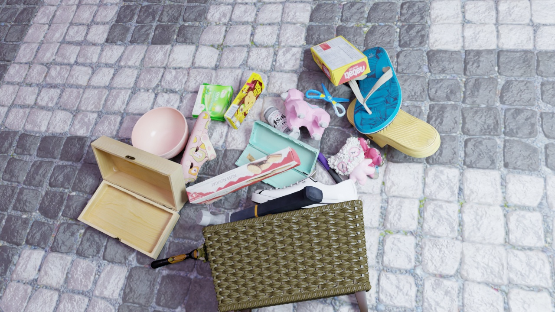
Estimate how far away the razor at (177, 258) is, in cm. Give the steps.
Opposite edges: (150, 263), (205, 255)
Actual size across the view ≈ 13.2 cm
Size in pixels = √((205 - 150)² + (263 - 255)²) = 56 px
Focal length ≈ 400 px
Depth = focal length · actual size / size in pixels = 400 · 13.2 / 56 = 94.3 cm
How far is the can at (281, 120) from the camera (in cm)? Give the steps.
Opposite edges: (267, 108), (297, 139)
Actual size across the view ≈ 11.2 cm
Size in pixels = √((297 - 267)² + (139 - 108)²) = 43 px
Depth = focal length · actual size / size in pixels = 400 · 11.2 / 43 = 104.2 cm
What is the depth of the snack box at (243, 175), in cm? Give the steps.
Opposite edges: (188, 199), (298, 155)
Actual size across the view ≈ 28.0 cm
Size in pixels = √((298 - 188)² + (199 - 155)²) = 118 px
Depth = focal length · actual size / size in pixels = 400 · 28.0 / 118 = 94.9 cm
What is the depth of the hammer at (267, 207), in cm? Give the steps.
Opposite edges: (196, 222), (322, 193)
Actual size across the view ≈ 27.2 cm
Size in pixels = √((322 - 196)² + (222 - 193)²) = 129 px
Depth = focal length · actual size / size in pixels = 400 · 27.2 / 129 = 84.3 cm
